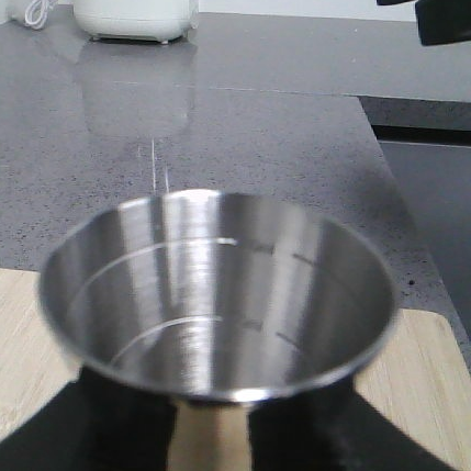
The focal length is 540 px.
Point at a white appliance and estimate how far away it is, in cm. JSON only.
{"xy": [121, 2], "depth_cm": 89.3}
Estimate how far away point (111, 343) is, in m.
0.122
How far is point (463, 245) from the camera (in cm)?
82.8
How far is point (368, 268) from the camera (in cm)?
10.7
